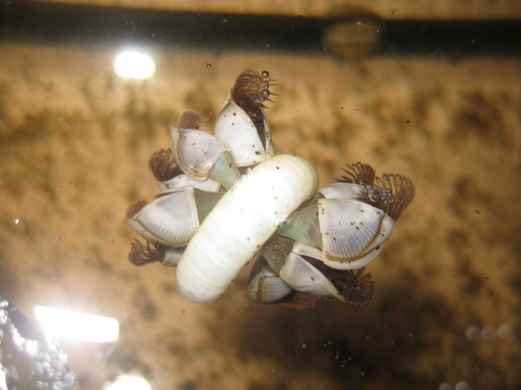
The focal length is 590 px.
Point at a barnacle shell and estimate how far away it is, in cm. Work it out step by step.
Pixel: (324, 277)
Endpoints: (284, 263), (372, 294)
Span in pixels = sqrt((372 - 284)^2 + (294 - 263)^2) = 93 px
Actual span: about 1.2 cm
Depth = focal length * actual span / span in pixels = 590 * 1.2 / 93 = 7.6 cm
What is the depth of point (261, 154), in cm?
7.8
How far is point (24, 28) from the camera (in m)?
0.101
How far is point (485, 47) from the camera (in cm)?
9.8
